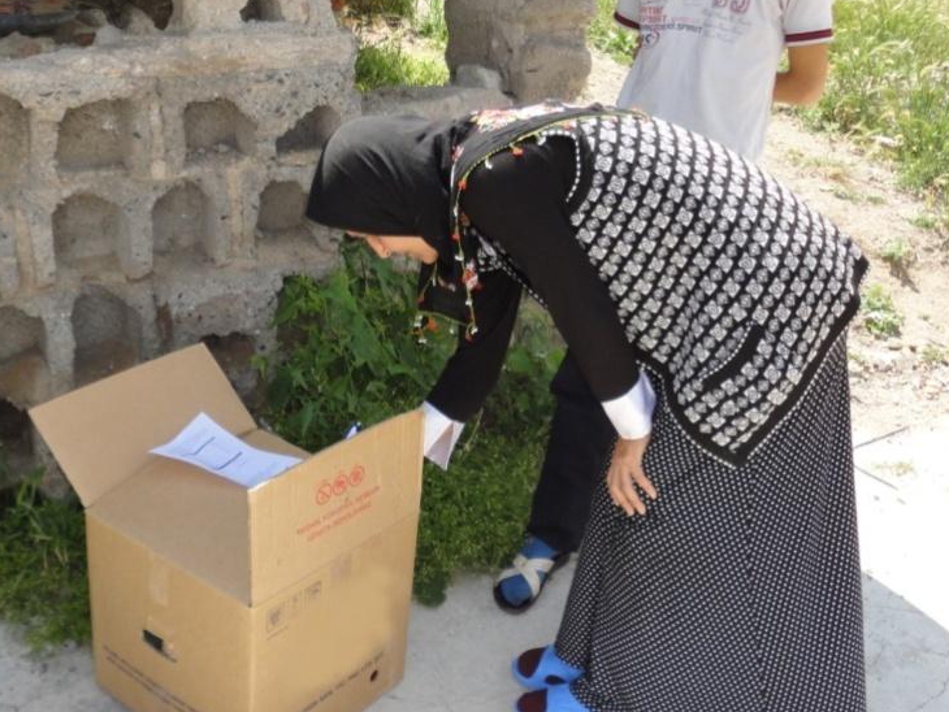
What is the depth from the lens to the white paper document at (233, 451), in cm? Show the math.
Opposite edges: (151, 451), (300, 461)
Actual size across the view: about 32.7 cm
Apparent size = sqrt((300 - 151)^2 + (461 - 451)^2) = 149 px
Focal length: about 1240 px
Depth = focal length * actual size / apparent size = 1240 * 32.7 / 149 = 272.1 cm
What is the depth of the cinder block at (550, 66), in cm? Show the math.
Opposite edges: (510, 70), (591, 70)
Actual size across the view: about 25.4 cm
Apparent size = 591 - 510 = 81 px
Depth = focal length * actual size / apparent size = 1240 * 25.4 / 81 = 388.8 cm
